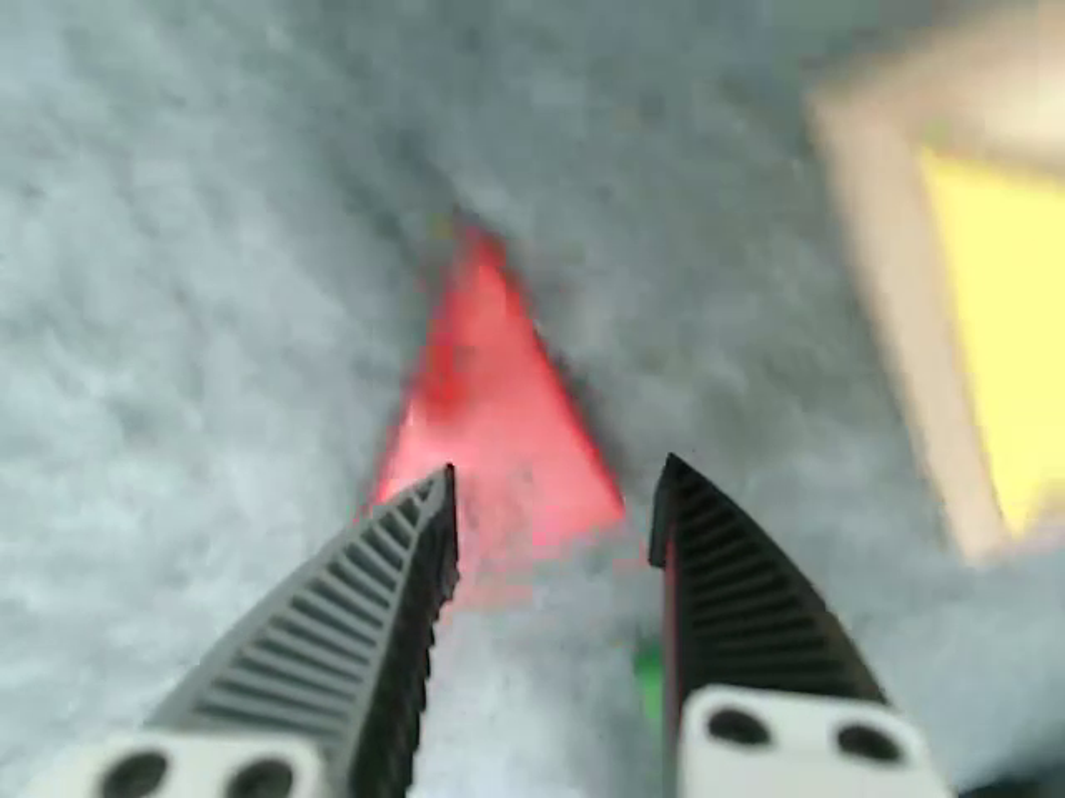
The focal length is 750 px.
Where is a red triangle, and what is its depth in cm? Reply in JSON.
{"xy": [491, 426], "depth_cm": 13.5}
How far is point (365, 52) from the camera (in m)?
0.09
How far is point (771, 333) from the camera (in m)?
0.12
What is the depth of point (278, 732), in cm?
7.7
